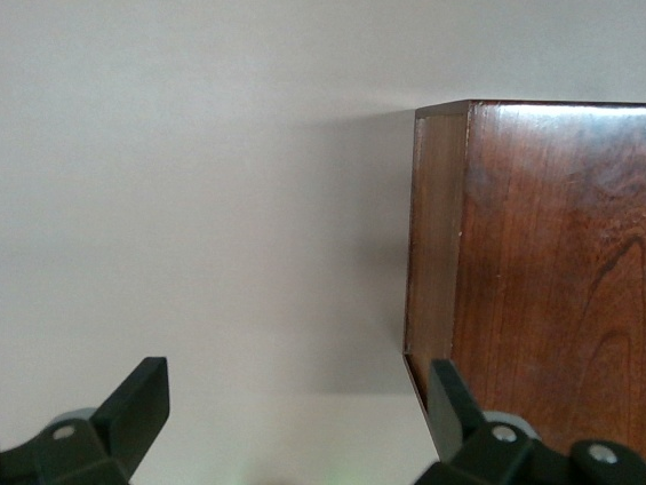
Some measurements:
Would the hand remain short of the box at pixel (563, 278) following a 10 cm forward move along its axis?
Yes
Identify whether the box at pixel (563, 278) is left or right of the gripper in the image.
Right, that's it.
